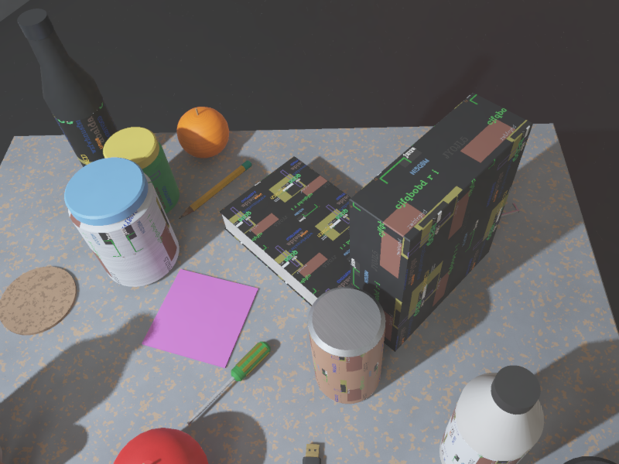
1. Work out how far the coaster @ [37, 301] is from the can @ [347, 343].
15.2 in
2. farther from camera: the coaster @ [37, 301] or the can @ [347, 343]?
the coaster
3. What distance is the tile @ [201, 318] from the camera at?
24.4 in
4. Camera distance of the bottle @ [494, 419]?
15.6 in
5. Length of the straight line joining the tile @ [201, 318] and the bottle @ [494, 419]?
13.2 in
